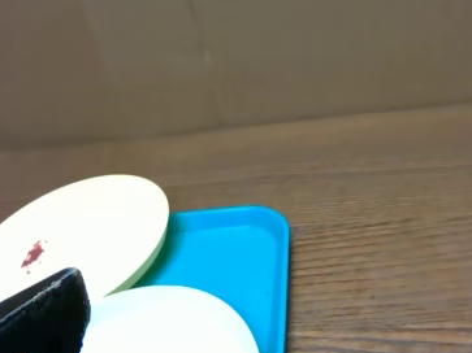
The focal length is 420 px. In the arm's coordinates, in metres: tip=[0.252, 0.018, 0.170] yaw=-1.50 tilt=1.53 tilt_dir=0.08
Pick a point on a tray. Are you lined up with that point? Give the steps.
Tray: at (234, 245)
Going straight down, the gripper lands: below the picture
Error right in the picture ≈ -0.078 m
Error up in the picture ≈ 0.232 m
Picture right, in the arm's axes = (cos(yaw), sin(yaw)) = (cos(-1.50), sin(-1.50)) = (0.071, -0.997)
Picture up, in the arm's axes = (-sin(yaw), cos(yaw)) = (0.997, 0.071)
Move = error right × picture right + error up × picture up = -0.078 × (0.071, -0.997) + 0.232 × (0.997, 0.071) = (0.226, 0.094) m
Goal = tip + move = (0.252, 0.018) + (0.226, 0.094) = (0.478, 0.112) m
Length of the move = √(0.226² + 0.094²) = 0.245 m
Lined up (within 0.02 m)? 0.245 ≥ 0.02, so no
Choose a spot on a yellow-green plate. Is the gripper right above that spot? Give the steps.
Yellow-green plate: at (70, 239)
Going straight down, the gripper lands: below the picture
Error right in the picture ≈ -0.248 m
Error up in the picture ≈ 0.260 m
Picture right, in the arm's axes = (cos(yaw), sin(yaw)) = (cos(-1.50), sin(-1.50)) = (0.071, -0.997)
Picture up, in the arm's axes = (-sin(yaw), cos(yaw)) = (0.997, 0.071)
Move = error right × picture right + error up × picture up = -0.248 × (0.071, -0.997) + 0.260 × (0.997, 0.071) = (0.242, 0.266) m
Goal = tip + move = (0.252, 0.018) + (0.242, 0.266) = (0.494, 0.284) m
Length of the move = √(0.242² + 0.266²) = 0.360 m
Lined up (within 0.02 m)? 0.360 ≥ 0.02, so no
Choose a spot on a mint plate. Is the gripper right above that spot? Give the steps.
Mint plate: at (167, 327)
Going straight down, the gripper lands: below the picture
Error right in the picture ≈ -0.113 m
Error up in the picture ≈ 0.139 m
Picture right, in the arm's axes = (cos(yaw), sin(yaw)) = (cos(-1.50), sin(-1.50)) = (0.071, -0.997)
Picture up, in the arm's axes = (-sin(yaw), cos(yaw)) = (0.997, 0.071)
Move = error right × picture right + error up × picture up = -0.113 × (0.071, -0.997) + 0.139 × (0.997, 0.071) = (0.131, 0.123) m
Goal = tip + move = (0.252, 0.018) + (0.131, 0.123) = (0.383, 0.141) m
Length of the move = √(0.131² + 0.123²) = 0.180 m
Lined up (within 0.02 m)? 0.180 ≥ 0.02, so no
